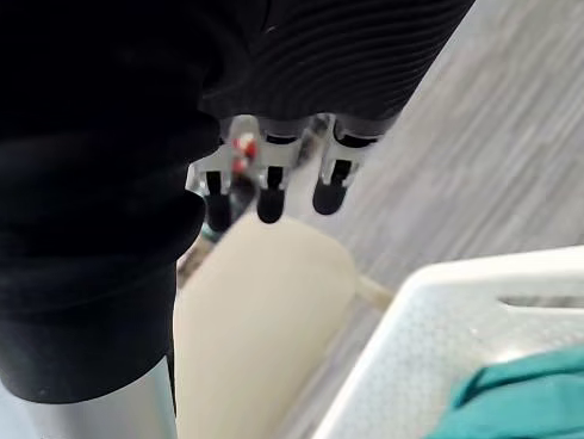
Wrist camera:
| the spot at pixel x=117, y=373 z-depth | 0.067 m |
| the teal garment near x=541, y=424 z distance from camera | 0.274 m |
| the spot at pixel x=32, y=216 distance from lens | 0.050 m |
| estimated depth of the basket near x=422, y=353 | 0.372 m |
| closest to lens, the spot at pixel x=110, y=360 or the spot at pixel x=373, y=407 | the spot at pixel x=110, y=360 |
| the spot at pixel x=149, y=415 camera range | 0.079 m |
| 3D distance between the basket near x=422, y=353 and the spot at pixel x=32, y=216 | 0.391 m |
| proximity winner the spot at pixel x=124, y=420 vs the spot at pixel x=277, y=210 | the spot at pixel x=124, y=420 |
